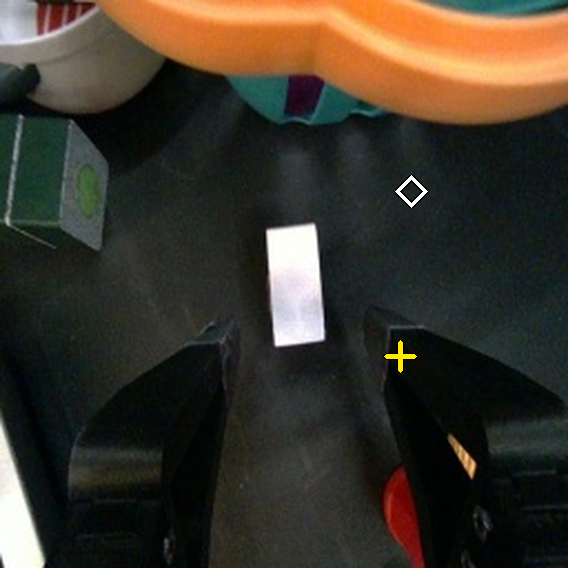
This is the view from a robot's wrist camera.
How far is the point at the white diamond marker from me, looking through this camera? About 6.8 inches
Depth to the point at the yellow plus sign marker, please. About 4.3 inches
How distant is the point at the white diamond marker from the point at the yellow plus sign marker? About 3.4 inches
